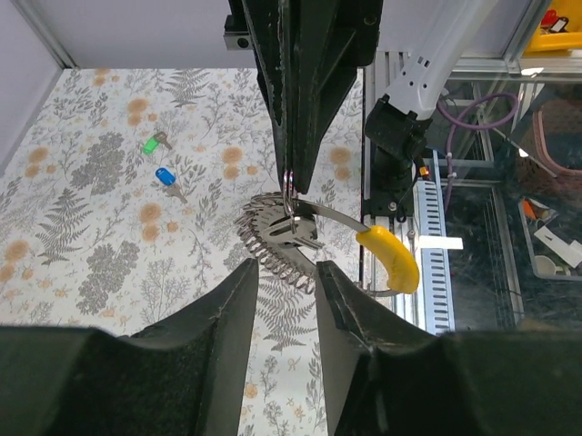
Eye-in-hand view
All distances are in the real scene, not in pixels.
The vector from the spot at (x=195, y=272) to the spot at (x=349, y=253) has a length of 10 inches.
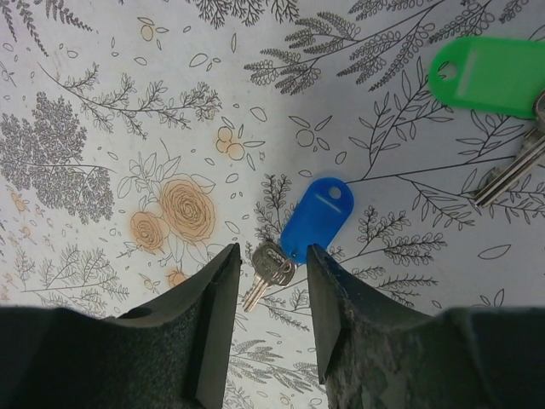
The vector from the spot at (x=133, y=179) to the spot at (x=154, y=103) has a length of 2 inches.
